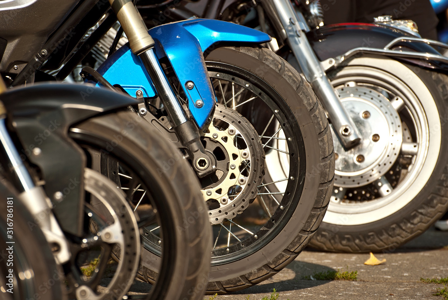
What does the chrome frame tube at [163, 87] measure lengthwise in feet?
0.6 ft
What's the distance from my viewpoint to the wheel spoke at [273, 182] in feet?
5.6 ft
How long would the drilled brake rotor at [231, 163] be if I held it up to a ruler in feet?
0.9 ft
